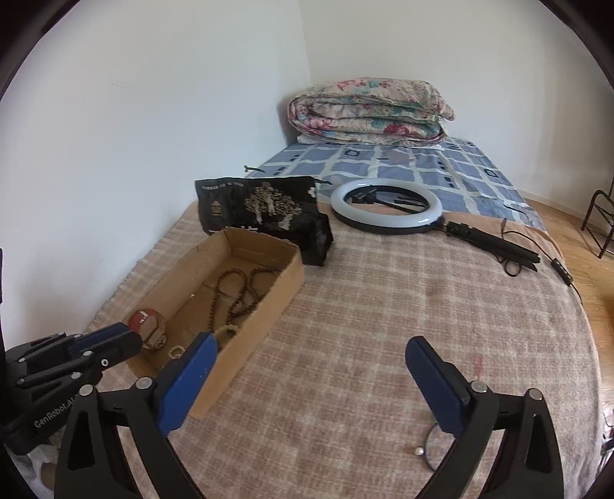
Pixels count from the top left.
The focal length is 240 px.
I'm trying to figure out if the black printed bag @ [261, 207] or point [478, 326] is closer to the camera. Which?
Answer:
Point [478, 326]
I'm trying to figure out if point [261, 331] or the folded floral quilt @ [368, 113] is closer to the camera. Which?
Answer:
Point [261, 331]
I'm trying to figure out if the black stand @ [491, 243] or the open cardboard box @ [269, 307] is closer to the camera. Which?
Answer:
The open cardboard box
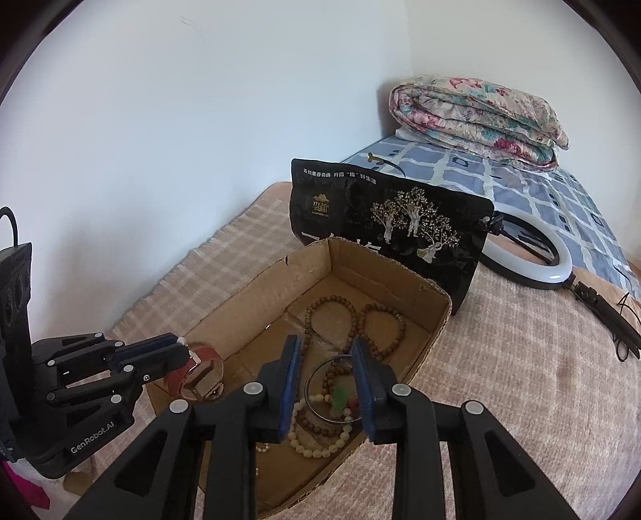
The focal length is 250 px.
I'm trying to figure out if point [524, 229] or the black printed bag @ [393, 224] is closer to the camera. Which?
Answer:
The black printed bag @ [393, 224]
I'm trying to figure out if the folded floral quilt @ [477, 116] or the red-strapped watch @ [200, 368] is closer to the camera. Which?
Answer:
The red-strapped watch
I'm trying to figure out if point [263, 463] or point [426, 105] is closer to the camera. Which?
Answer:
Point [263, 463]
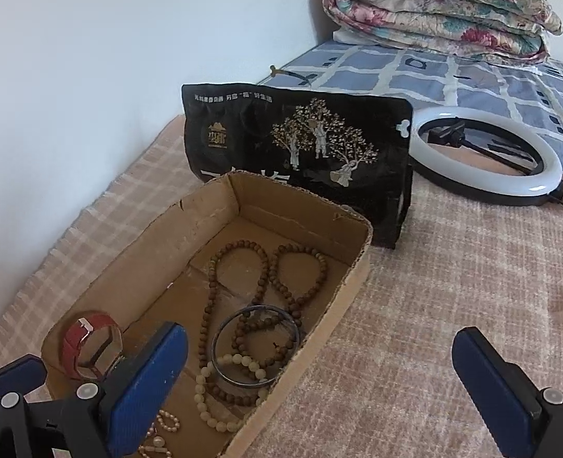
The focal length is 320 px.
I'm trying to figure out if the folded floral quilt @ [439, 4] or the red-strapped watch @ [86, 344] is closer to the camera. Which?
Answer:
The red-strapped watch
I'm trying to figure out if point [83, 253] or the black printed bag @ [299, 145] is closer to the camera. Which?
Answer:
The black printed bag @ [299, 145]
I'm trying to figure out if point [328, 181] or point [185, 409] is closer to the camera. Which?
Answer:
Point [185, 409]
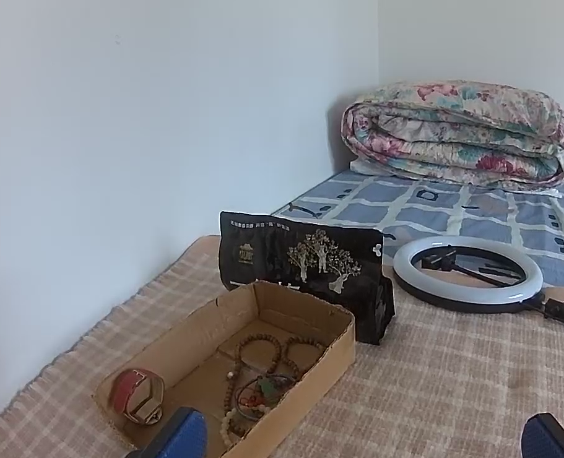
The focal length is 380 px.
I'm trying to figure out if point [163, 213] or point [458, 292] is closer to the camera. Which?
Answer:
Point [458, 292]
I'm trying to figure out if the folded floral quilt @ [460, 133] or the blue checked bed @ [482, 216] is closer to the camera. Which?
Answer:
The blue checked bed
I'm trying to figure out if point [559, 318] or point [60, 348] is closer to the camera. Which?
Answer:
Point [559, 318]
